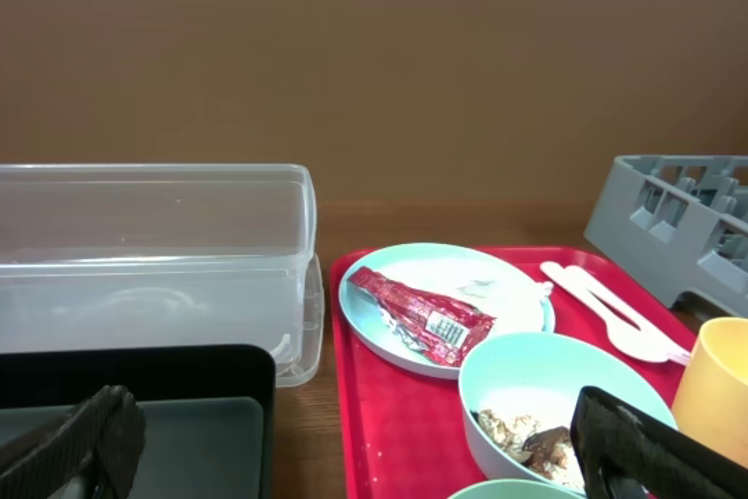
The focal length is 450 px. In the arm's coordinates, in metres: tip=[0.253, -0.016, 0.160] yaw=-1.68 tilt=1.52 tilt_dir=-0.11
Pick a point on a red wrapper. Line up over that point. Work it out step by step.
Red wrapper: pixel (445, 326)
Going straight down, the gripper lands: below the picture
Gap right in the picture ~ 0.074 m
Gap up in the picture ~ 0.210 m
Picture right, in the arm's axes = (cos(yaw), sin(yaw)) = (cos(-1.68), sin(-1.68)) = (-0.109, -0.994)
Picture up, in the arm's axes = (-sin(yaw), cos(yaw)) = (0.994, -0.109)
Move = gap right * picture right + gap up * picture up = 0.074 * (-0.109, -0.994) + 0.210 * (0.994, -0.109) = (0.201, -0.096) m
New position = tip + move = (0.253, -0.016) + (0.201, -0.096) = (0.454, -0.112) m
Length of the move = sqrt(0.201**2 + (-0.096)**2) = 0.223 m
Lined up before moving (within 0.02 m)? 0.223 >= 0.02, so no
